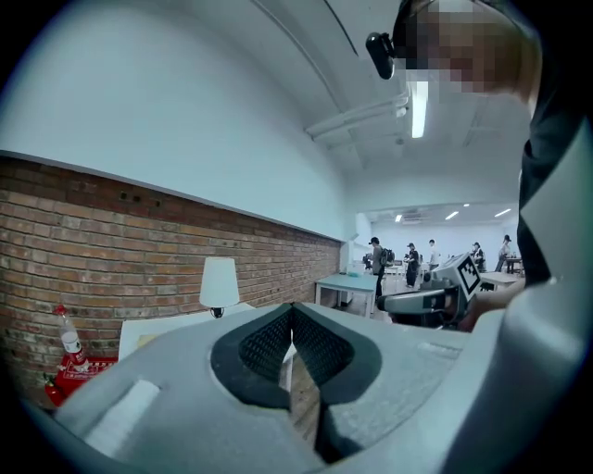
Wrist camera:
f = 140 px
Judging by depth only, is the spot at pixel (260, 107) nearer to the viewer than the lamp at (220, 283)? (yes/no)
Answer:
No.
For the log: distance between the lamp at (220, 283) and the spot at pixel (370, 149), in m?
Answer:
Around 3.393 m, point to point.
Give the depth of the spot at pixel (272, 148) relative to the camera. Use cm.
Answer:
Its depth is about 112.5 cm.
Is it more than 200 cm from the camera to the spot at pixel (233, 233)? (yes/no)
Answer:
No.
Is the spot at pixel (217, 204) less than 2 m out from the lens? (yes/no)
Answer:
Yes.
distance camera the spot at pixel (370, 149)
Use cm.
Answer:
It's roughly 247.7 cm from the lens.
